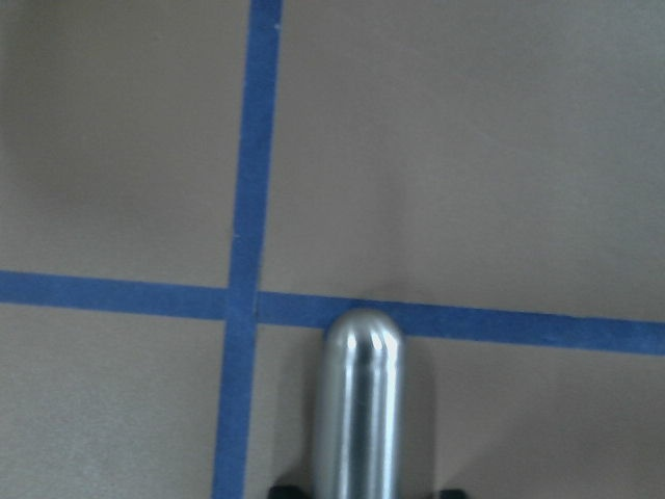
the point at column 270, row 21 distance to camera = 14.7 cm
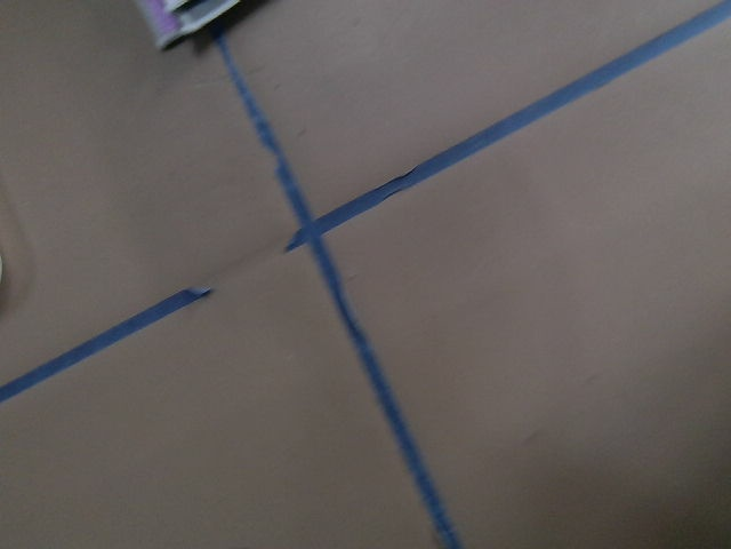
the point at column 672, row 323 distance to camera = 30.2 cm
